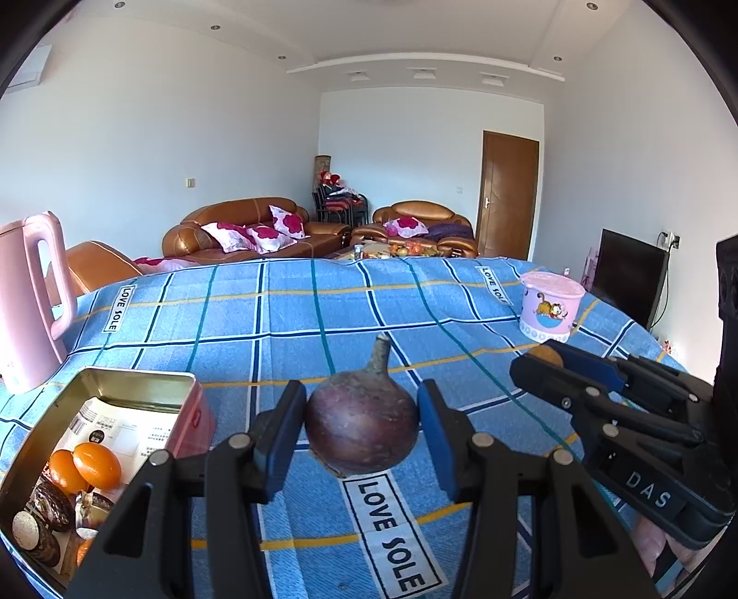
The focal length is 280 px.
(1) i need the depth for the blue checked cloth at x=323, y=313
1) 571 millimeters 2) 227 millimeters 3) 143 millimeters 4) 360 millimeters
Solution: 4
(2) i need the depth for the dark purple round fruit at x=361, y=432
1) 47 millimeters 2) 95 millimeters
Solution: 2
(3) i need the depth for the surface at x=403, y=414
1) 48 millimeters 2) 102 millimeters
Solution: 2
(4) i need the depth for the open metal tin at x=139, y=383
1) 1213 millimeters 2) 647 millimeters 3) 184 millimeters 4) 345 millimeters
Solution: 3
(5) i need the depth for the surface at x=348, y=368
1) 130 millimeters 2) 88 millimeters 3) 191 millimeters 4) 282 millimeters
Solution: 4
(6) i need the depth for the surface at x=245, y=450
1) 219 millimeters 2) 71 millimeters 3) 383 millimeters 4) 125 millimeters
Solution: 2
